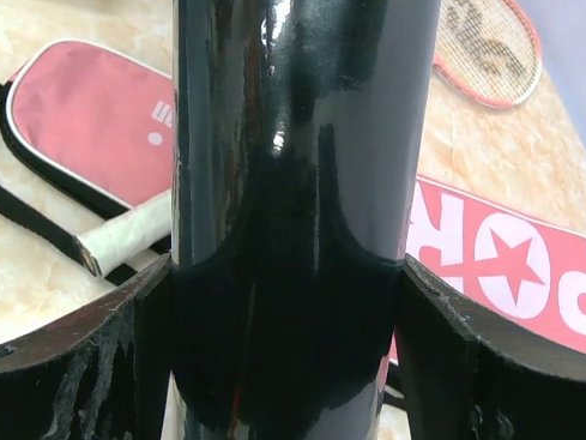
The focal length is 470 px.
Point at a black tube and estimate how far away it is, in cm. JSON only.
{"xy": [309, 8], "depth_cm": 8.9}
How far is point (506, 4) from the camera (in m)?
0.660
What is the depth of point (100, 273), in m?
0.281
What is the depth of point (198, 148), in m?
0.102
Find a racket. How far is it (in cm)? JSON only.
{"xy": [488, 43], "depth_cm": 59.8}
